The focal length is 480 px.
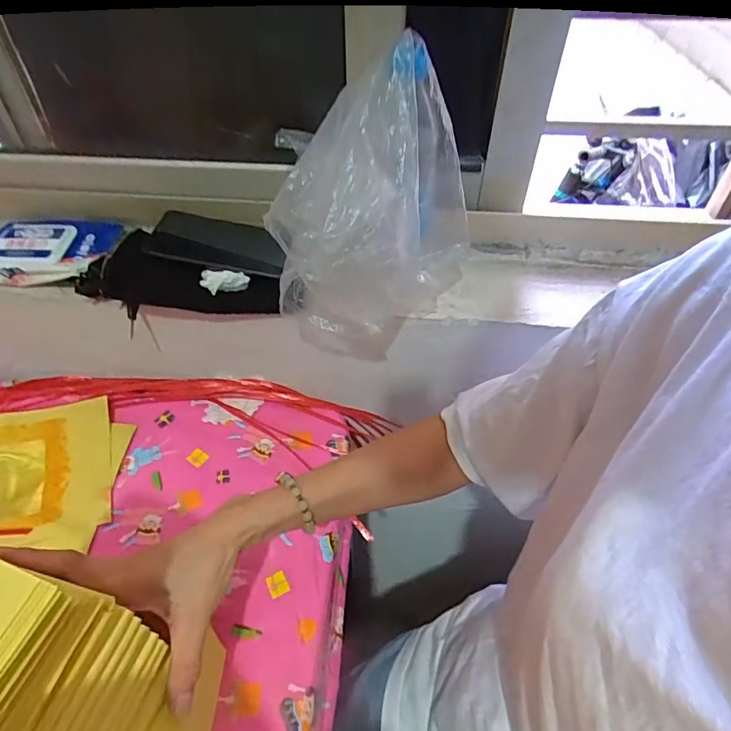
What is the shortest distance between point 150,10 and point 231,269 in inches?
11.88

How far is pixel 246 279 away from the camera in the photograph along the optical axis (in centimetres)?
50.5

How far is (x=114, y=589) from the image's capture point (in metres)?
0.335

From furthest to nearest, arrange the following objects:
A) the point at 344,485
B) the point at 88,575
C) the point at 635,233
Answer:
1. the point at 635,233
2. the point at 344,485
3. the point at 88,575

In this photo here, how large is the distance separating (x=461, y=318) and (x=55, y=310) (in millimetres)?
455

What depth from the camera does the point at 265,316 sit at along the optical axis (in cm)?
50.9

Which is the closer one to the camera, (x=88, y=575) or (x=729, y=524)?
(x=729, y=524)

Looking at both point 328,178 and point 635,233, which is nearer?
point 328,178

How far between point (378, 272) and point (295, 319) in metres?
0.139

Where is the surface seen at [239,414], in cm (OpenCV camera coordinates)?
(-14.8, 5.7, 57.1)

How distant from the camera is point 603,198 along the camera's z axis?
130.4 cm

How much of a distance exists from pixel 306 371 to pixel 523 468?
0.295 meters

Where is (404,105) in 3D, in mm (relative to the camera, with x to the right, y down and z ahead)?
(29, -192, 359)

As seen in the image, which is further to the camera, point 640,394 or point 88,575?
point 88,575

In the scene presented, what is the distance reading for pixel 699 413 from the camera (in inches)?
8.59

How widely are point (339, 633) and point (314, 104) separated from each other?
47.7 centimetres

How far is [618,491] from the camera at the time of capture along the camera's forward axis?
0.241 meters

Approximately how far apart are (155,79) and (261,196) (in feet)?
1.138

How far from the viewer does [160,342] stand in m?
0.570

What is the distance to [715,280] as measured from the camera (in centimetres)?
22.8

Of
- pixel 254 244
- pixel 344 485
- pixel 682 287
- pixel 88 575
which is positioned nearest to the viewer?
pixel 682 287

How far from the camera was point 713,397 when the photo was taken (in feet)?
0.707

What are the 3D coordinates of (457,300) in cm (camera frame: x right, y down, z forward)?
(9.8, -7.0, 52.0)
